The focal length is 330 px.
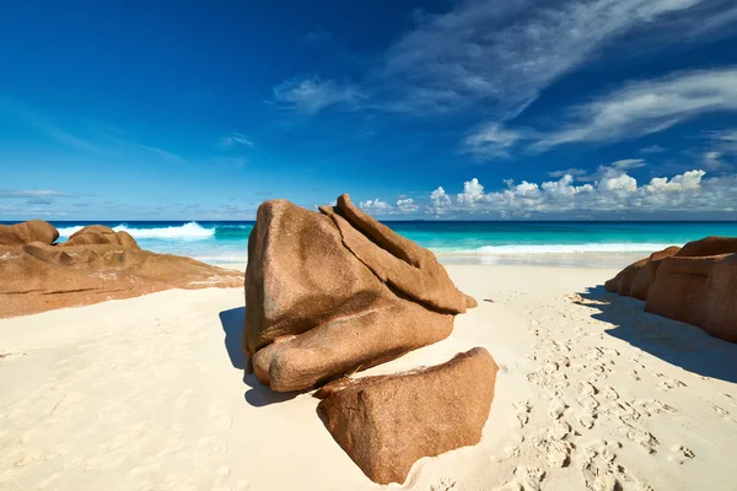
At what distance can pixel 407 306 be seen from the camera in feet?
15.8

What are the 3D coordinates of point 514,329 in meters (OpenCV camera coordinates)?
(2.74, 1.58, 6.16)

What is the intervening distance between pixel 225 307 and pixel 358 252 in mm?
4586

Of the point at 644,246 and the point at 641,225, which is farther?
the point at 641,225

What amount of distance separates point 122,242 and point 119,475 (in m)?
11.0

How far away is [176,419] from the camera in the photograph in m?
3.64

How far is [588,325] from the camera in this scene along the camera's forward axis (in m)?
6.35

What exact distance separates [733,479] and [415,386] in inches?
107

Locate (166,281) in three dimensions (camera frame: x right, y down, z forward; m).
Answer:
(-5.90, 1.06, 9.55)

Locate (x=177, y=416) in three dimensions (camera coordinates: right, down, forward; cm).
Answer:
(-215, 193, 368)

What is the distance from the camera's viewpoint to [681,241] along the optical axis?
3547 cm

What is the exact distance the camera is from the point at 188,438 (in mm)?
3334

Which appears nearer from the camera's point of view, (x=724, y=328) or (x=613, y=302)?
(x=724, y=328)

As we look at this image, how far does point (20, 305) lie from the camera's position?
23.4 feet

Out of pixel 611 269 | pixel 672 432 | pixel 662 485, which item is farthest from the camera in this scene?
pixel 611 269

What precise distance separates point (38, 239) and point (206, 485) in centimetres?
1344

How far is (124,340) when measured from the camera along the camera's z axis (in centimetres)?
572

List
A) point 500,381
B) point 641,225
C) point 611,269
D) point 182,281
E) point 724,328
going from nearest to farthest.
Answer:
point 500,381 < point 724,328 < point 182,281 < point 611,269 < point 641,225

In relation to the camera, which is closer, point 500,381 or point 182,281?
point 500,381

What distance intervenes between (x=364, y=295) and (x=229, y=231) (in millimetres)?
48947

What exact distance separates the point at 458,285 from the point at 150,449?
9337 mm

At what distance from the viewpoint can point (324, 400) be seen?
3.68m

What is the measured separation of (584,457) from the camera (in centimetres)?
303
